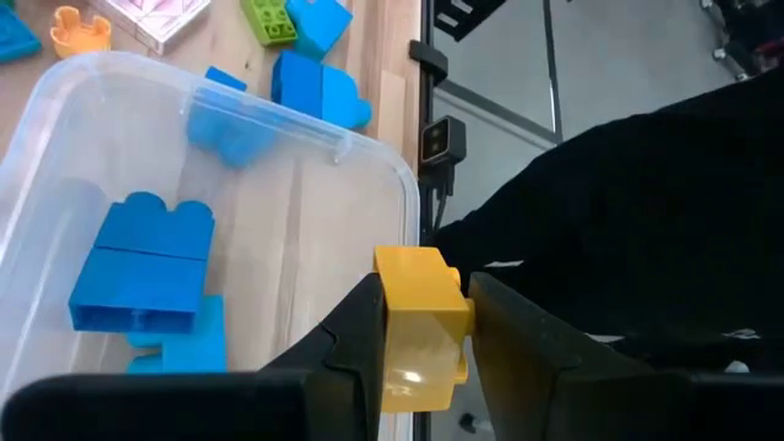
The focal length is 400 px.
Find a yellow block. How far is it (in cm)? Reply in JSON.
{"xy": [422, 321], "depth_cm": 9.2}
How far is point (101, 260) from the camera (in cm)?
22.6
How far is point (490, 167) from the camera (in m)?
1.760
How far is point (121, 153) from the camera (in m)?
0.296
